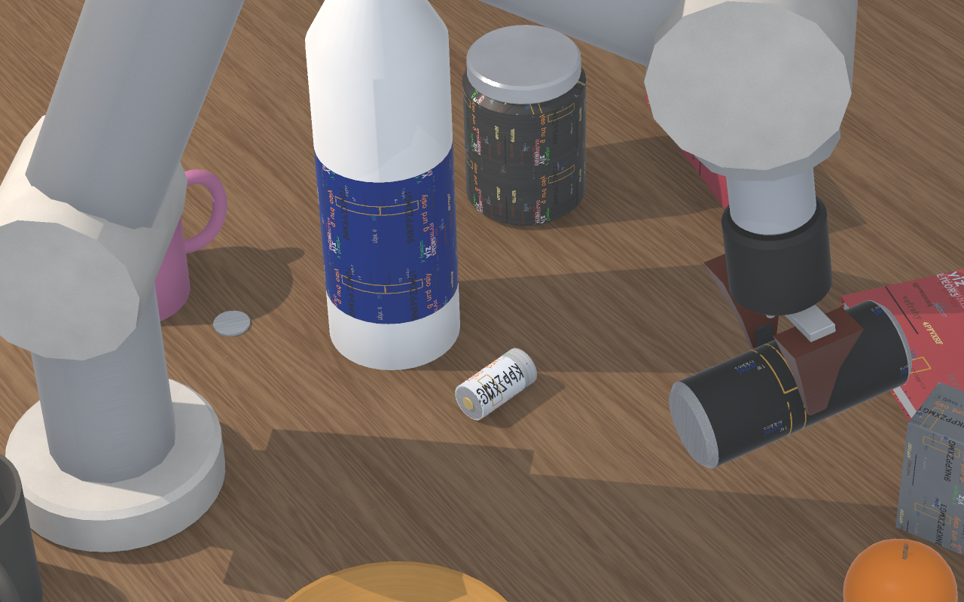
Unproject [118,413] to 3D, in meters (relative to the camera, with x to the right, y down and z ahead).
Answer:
(-0.216, 0.067, 1.457)

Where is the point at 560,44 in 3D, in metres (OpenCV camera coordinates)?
(0.054, -0.177, 1.690)

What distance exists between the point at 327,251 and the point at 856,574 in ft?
1.340

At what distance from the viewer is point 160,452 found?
149.6cm

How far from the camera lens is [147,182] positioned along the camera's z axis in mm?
1346

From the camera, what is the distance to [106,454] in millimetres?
1474

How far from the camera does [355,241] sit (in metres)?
1.552

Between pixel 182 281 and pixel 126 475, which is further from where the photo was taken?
pixel 182 281

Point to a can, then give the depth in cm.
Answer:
(770,396), 137.3 cm

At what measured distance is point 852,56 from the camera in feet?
4.011

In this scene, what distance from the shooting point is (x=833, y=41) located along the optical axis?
1.189 m

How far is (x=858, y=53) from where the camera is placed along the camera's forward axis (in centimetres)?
188.5

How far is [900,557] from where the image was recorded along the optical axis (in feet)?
4.562

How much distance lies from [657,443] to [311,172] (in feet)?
1.236

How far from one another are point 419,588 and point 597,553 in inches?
4.57

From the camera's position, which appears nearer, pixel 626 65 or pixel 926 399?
pixel 926 399

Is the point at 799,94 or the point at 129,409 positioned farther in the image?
the point at 129,409

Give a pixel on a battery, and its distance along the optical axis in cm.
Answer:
(495,384), 156.7 cm

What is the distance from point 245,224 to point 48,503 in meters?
0.329
